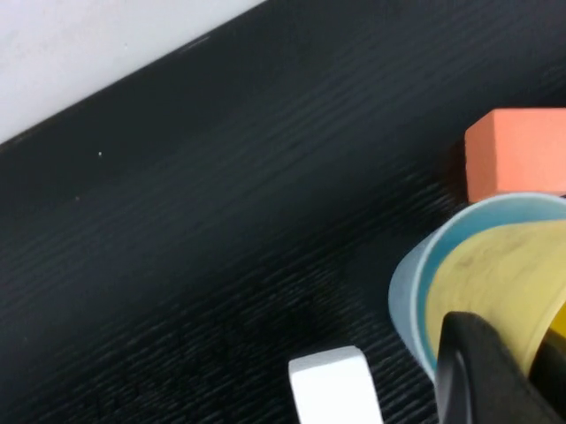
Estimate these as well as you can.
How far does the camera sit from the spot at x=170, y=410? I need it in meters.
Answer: 0.278
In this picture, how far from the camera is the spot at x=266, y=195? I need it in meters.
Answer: 0.298
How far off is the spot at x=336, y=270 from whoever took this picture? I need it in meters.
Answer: 0.289
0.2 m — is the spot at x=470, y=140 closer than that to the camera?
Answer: No.
